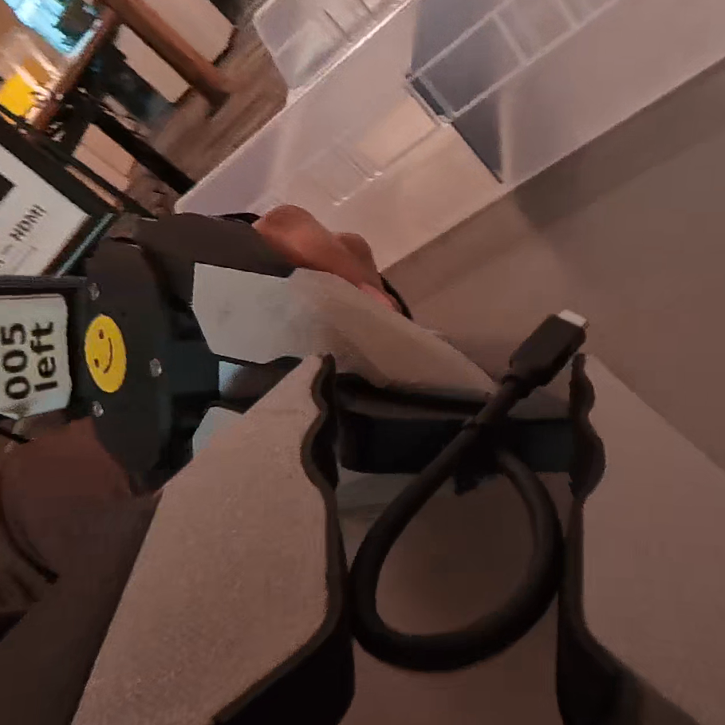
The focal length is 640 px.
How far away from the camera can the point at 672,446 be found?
0.317 ft

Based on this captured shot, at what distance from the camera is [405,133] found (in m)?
0.308

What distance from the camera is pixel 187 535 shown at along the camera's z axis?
88 mm

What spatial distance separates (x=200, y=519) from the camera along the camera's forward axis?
0.297 feet

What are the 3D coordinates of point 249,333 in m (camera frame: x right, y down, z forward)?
(-0.029, -0.006, 0.183)

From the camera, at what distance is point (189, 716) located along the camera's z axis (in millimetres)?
64

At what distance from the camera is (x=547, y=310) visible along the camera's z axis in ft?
0.867

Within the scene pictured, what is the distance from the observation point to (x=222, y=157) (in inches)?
167.21

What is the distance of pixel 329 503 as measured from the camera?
3.63 inches

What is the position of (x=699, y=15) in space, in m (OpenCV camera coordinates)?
(0.138, -0.139, 0.257)

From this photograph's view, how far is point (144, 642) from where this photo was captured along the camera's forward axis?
0.238ft
